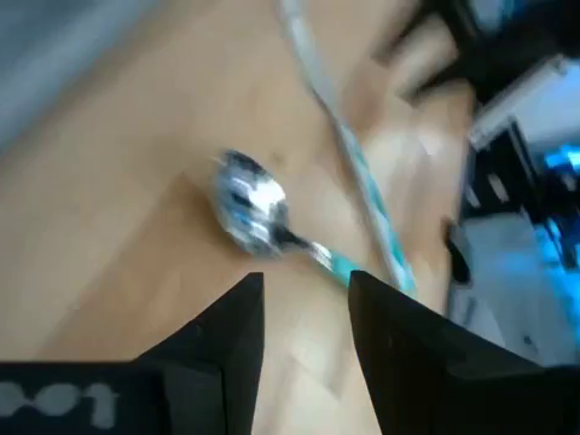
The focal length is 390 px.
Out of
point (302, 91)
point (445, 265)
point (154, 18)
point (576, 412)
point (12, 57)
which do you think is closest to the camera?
point (576, 412)

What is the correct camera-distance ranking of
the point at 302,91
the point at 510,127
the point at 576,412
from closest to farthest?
the point at 576,412 → the point at 302,91 → the point at 510,127

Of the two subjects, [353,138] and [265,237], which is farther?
[353,138]

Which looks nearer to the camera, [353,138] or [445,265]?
[353,138]

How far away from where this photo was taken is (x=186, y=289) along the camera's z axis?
146 mm

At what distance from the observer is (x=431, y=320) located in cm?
7.5

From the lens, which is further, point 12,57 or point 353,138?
point 353,138

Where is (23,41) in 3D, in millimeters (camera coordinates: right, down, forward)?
(-83, -55, 118)

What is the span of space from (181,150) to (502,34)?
0.136 m

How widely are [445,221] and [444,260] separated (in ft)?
0.130

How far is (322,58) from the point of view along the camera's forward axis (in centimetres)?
25.2

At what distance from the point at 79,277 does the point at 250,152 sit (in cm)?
9.6

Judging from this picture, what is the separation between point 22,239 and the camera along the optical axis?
0.356 feet

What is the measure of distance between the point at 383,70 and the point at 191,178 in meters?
0.227

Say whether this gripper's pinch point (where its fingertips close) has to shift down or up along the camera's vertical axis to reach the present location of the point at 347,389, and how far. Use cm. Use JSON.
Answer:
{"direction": "down", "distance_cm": 7.1}

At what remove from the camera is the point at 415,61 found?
388mm

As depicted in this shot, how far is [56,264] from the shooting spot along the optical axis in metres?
0.114

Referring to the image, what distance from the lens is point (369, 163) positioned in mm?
273

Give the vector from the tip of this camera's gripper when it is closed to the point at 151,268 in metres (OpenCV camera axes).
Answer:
(-0.055, -0.002, 0.027)

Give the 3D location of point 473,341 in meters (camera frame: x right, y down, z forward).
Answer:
(0.031, 0.021, 0.068)

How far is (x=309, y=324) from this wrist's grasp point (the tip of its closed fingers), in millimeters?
92

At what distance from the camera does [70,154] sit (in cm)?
12.3

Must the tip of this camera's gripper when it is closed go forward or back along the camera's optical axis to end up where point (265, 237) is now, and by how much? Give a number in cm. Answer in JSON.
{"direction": "forward", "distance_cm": 5.1}

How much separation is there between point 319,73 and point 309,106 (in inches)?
1.20

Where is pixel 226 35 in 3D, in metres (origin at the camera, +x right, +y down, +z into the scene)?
(-0.031, -0.088, 0.189)

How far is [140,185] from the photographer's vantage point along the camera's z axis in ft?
0.458

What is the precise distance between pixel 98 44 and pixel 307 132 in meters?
0.118
